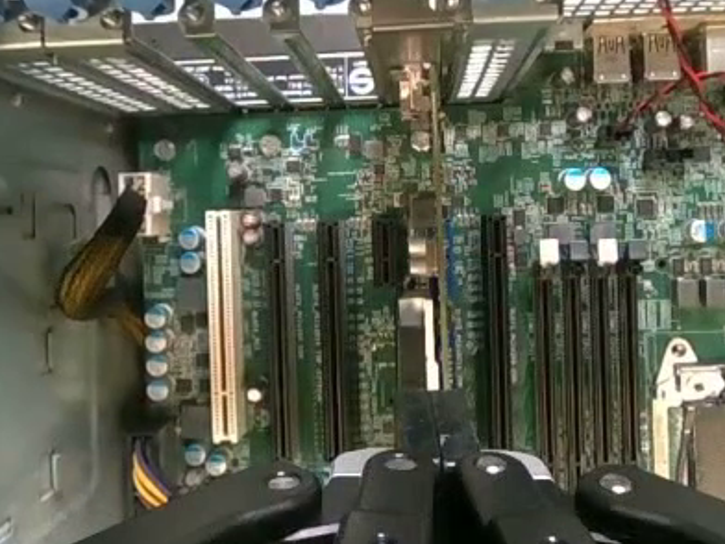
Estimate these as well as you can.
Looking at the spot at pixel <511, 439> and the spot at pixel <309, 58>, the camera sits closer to the spot at pixel <309, 58>.
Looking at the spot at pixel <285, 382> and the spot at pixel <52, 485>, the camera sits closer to the spot at pixel <52, 485>.
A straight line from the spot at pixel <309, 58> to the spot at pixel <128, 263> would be twelve centimetres long.
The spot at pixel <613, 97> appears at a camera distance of twenty-seven centimetres.
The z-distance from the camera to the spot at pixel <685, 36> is twenty-five centimetres.
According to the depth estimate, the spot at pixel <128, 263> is twenty-eight centimetres from the camera.
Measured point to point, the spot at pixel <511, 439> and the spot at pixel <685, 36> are sixteen centimetres apart.
